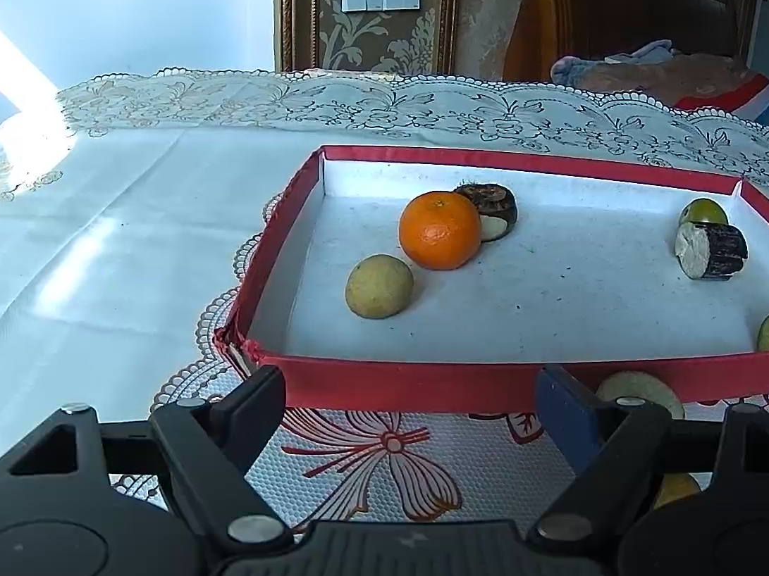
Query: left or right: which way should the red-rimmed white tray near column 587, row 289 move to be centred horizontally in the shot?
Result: Left
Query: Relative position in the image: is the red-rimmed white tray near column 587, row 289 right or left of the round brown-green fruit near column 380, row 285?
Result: Right
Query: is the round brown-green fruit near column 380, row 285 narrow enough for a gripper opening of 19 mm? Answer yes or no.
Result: No
